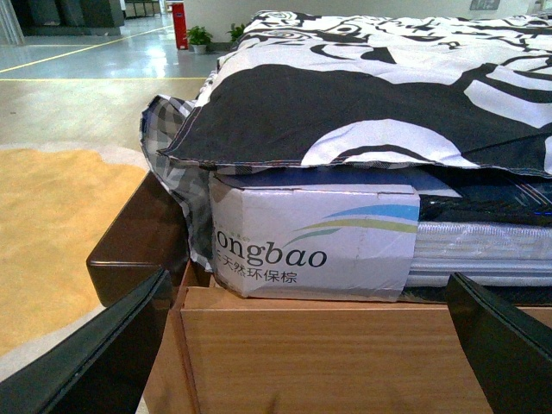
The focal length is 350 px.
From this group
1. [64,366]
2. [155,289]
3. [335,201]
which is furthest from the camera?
[335,201]

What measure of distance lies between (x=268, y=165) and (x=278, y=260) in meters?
0.058

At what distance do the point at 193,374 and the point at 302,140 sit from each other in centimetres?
19.4

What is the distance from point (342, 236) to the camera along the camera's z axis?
19.8 cm

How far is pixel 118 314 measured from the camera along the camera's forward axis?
0.078 meters

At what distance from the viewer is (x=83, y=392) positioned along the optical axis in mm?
63

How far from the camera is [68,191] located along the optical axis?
3.638 feet

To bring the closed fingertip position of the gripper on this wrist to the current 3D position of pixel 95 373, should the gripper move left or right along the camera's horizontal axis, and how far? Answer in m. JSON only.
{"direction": "left", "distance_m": 0.044}

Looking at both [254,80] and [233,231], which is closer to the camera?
[233,231]

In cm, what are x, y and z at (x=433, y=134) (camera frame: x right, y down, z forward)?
(9.1, -4.4, 19.8)

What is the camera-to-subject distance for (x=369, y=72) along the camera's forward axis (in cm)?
27.5

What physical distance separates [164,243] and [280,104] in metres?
0.117

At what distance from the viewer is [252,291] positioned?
22.5 centimetres

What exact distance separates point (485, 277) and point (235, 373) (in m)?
0.191

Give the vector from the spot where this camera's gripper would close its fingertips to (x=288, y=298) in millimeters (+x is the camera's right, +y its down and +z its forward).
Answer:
(0, 36, 128)

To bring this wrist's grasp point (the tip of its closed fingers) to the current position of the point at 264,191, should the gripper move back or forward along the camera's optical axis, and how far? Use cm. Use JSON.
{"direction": "forward", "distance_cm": 8.4}

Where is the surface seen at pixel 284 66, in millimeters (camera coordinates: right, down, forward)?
(7, -119, 280)

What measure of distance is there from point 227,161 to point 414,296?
5.86 inches

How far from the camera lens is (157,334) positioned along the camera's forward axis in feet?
0.302

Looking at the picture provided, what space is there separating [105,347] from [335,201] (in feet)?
0.459

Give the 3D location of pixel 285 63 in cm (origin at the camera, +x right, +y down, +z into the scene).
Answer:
(0.8, -12.5, 28.8)

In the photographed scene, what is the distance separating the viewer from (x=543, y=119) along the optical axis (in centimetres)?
21.6

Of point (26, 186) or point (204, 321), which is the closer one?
point (204, 321)

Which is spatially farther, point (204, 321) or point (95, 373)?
point (204, 321)

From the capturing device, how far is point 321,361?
10.04 inches

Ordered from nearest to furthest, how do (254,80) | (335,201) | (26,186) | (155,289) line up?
(155,289) → (335,201) → (254,80) → (26,186)

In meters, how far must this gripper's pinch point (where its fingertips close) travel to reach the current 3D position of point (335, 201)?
0.093
